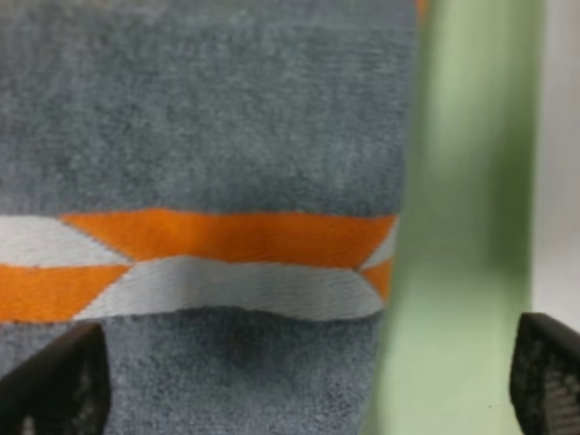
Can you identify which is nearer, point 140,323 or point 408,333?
point 140,323

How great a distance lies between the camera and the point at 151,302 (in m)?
0.147

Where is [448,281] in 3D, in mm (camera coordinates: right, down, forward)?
(57, 23, 201)

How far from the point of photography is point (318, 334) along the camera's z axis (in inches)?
6.19

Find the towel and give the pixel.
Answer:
[208,136]

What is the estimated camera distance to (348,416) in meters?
0.169

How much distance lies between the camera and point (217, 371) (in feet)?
0.509

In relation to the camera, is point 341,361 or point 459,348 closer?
point 341,361

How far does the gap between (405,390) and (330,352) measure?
0.222 feet

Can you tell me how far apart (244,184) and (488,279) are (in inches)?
4.35

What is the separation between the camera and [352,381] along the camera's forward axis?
16.6 cm

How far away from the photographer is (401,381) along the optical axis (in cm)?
21.1

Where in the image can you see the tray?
(462, 226)

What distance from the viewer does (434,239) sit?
194 millimetres

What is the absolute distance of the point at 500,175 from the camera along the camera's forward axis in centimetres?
19.2

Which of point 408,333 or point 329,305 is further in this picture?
point 408,333

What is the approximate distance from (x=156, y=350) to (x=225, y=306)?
0.022 m

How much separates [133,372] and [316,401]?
0.053 metres

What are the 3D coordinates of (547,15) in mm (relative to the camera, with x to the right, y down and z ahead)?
(81, -64, 175)
